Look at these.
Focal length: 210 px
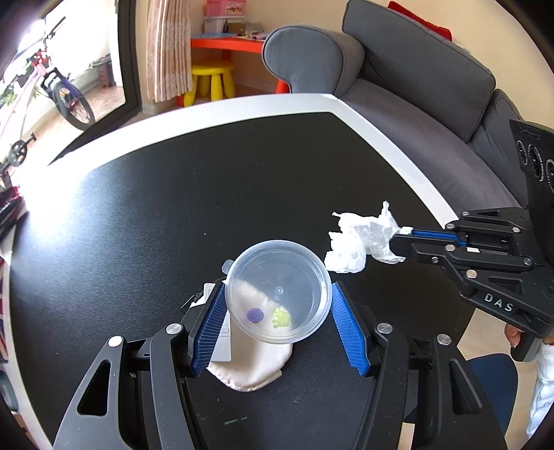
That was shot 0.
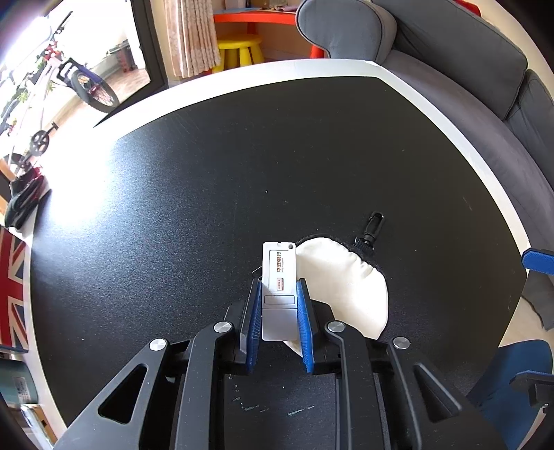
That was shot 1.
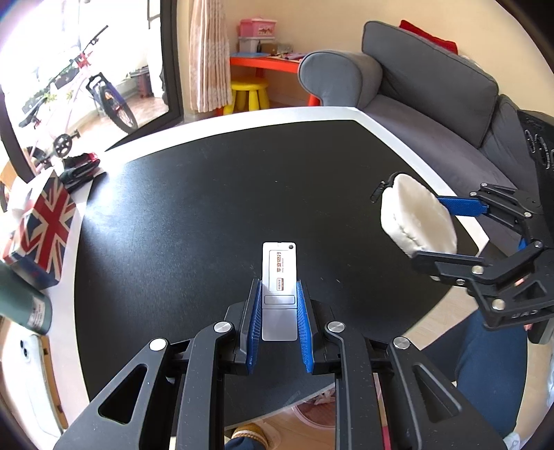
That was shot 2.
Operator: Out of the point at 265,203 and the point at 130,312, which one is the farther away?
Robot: the point at 265,203
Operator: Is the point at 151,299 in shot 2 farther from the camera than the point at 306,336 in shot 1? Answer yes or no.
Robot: yes
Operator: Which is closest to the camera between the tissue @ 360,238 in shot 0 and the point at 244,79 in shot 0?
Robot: the tissue @ 360,238 in shot 0
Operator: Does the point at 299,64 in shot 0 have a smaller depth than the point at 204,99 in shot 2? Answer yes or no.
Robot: yes
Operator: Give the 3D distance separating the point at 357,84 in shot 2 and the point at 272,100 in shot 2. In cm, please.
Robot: 118.1 centimetres
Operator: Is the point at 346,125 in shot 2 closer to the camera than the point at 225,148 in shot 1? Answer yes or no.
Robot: no
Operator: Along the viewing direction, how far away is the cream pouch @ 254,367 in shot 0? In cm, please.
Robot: 12.9 centimetres
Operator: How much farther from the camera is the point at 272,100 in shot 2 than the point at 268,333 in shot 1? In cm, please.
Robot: 135.7 centimetres
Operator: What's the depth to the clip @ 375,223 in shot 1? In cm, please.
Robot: 16.4 centimetres
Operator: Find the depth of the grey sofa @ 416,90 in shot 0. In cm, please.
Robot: 63.2 centimetres
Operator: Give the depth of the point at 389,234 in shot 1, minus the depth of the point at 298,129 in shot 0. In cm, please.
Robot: -15.3 centimetres
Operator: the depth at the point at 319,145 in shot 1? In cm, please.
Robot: 19.9 centimetres
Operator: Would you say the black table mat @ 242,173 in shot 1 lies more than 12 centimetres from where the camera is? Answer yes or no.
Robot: yes
